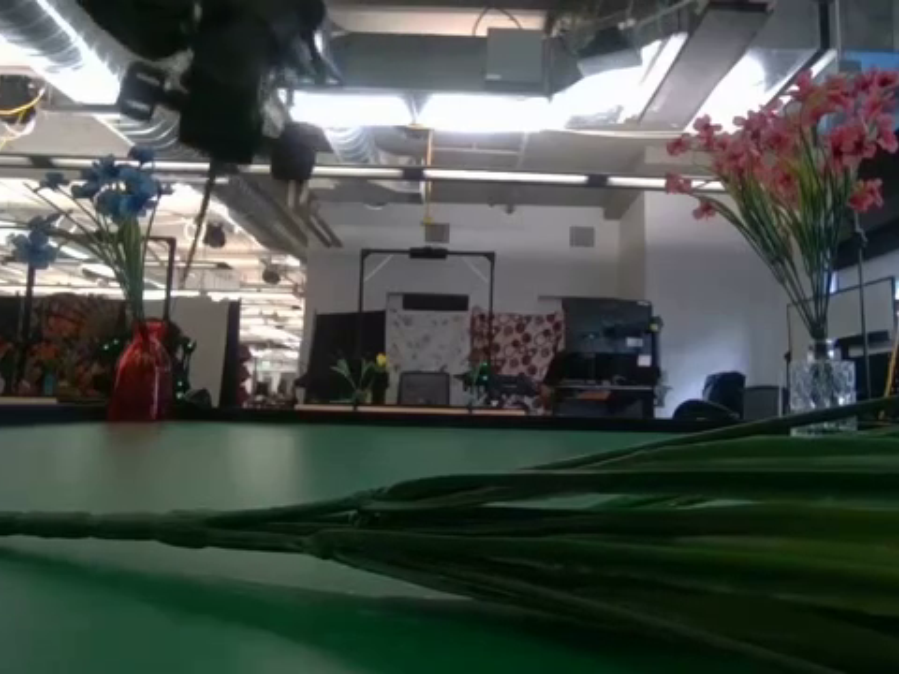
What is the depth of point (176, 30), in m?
0.495
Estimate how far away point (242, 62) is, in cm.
50.3
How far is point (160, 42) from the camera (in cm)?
50.0
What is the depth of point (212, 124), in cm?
56.6
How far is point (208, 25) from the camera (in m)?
0.524
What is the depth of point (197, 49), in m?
0.495
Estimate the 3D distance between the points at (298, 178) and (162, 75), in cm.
15.2
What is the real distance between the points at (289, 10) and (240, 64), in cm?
7.4
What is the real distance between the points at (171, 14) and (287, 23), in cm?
9.2
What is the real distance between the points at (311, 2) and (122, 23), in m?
0.155
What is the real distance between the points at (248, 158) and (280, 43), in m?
0.143
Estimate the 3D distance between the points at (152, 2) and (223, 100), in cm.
8.1
